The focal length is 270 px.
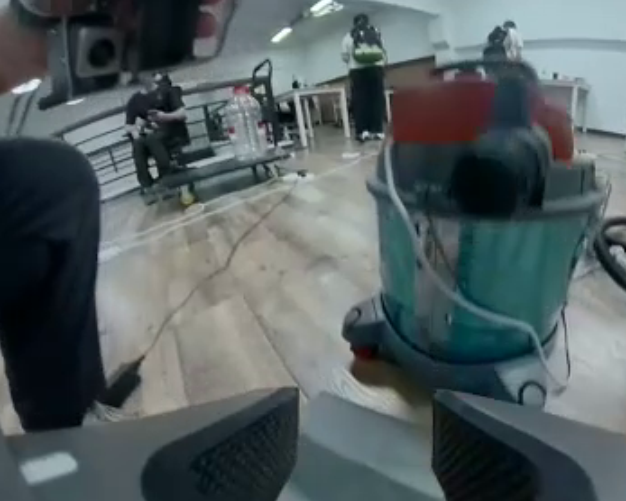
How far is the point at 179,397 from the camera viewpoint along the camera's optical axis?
49.7 centimetres

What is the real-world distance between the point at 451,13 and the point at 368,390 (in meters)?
6.81

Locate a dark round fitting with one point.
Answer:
(493, 179)

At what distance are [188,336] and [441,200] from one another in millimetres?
671

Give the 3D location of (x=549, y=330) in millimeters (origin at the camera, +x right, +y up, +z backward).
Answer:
(338, -117, -294)

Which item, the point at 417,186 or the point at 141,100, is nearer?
the point at 417,186

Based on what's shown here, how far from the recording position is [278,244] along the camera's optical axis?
1.06 metres

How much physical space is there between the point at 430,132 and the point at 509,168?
0.327 feet

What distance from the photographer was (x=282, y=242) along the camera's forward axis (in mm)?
1066

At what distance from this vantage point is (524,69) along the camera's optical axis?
0.22 meters

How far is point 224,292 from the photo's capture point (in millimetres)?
820

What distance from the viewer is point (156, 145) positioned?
2.43m

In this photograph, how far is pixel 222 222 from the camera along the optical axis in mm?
1425

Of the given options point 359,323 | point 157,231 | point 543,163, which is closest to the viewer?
point 543,163

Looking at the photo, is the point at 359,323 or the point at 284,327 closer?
the point at 359,323

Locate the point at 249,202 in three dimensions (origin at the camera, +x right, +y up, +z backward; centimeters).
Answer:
(-38.7, 29.0, -167.1)

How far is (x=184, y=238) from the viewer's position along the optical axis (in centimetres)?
133.5

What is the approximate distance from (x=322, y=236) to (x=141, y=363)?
0.72 m
